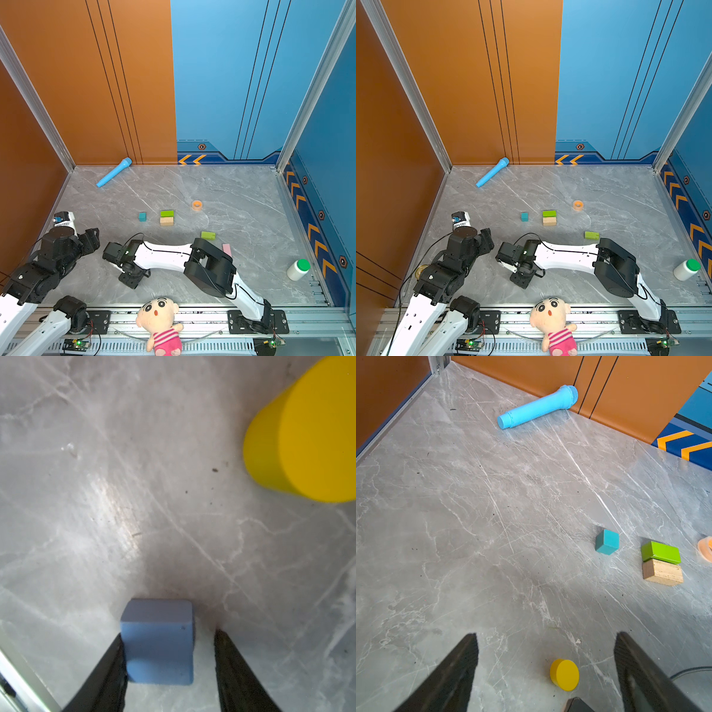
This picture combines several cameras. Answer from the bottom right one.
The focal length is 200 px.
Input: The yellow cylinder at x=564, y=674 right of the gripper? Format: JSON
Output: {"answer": true}
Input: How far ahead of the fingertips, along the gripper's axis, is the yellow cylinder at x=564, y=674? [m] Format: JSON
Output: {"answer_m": 0.083}
